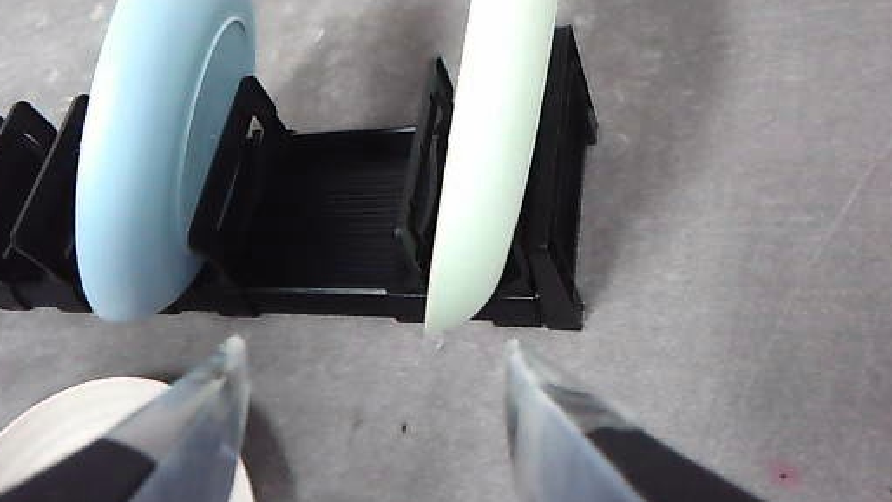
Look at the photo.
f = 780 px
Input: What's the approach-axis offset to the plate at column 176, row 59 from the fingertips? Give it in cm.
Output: approximately 19.9 centimeters
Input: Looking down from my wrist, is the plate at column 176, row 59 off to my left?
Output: yes
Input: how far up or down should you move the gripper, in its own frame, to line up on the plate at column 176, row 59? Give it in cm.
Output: up by 1.7 centimeters
